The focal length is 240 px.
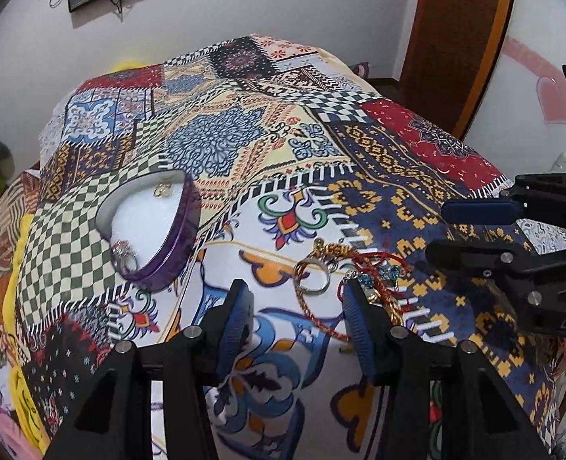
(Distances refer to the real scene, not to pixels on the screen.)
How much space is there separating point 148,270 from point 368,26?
1.99m

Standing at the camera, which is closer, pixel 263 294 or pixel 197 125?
pixel 263 294

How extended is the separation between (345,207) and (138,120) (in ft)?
1.41

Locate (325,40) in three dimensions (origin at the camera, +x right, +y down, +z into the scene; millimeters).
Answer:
(263, -1268, 1250)

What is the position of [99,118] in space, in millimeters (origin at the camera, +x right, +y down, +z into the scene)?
(-369, -216, 344)

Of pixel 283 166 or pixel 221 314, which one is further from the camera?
pixel 283 166

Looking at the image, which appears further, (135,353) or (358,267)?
(358,267)

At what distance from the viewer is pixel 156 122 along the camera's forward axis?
0.37 metres

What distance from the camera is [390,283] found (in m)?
0.13

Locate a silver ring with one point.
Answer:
[124,252]

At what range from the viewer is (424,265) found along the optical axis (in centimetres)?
13.2

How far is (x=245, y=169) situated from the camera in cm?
21.3

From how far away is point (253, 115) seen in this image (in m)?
0.26

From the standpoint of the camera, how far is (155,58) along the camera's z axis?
0.91 metres

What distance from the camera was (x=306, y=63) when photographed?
1.700 feet

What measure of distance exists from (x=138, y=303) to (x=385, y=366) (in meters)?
0.18

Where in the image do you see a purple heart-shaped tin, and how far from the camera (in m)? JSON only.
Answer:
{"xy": [169, 254], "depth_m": 0.163}

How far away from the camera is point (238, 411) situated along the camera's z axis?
9.3 cm

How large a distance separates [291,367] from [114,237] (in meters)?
0.17
